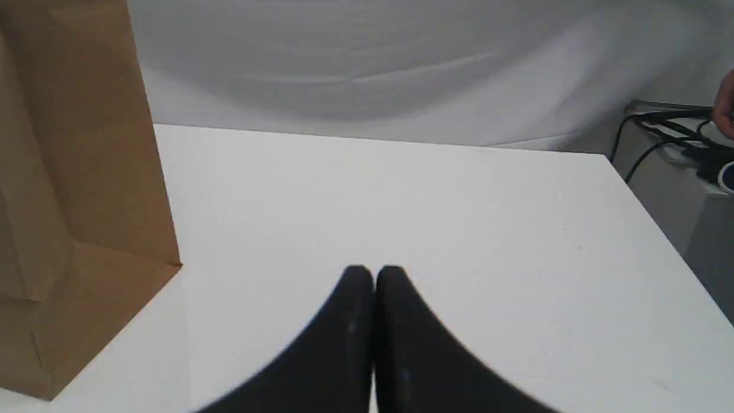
1. What is the distance between the camera and the bag seen at (74, 188)?
I'd estimate 35.6 cm.
2. Which is nearer to us in this shot, the surface at (111, 30) or the surface at (596, 64)?
The surface at (111, 30).
3. The surface at (432, 345) — depth?
About 8.2 cm from the camera.
4. Compared with the surface at (626, 191), is the surface at (13, 58) farther from the camera? Return a boolean.
False
5. distance camera the surface at (82, 83)
Around 33.0 cm.
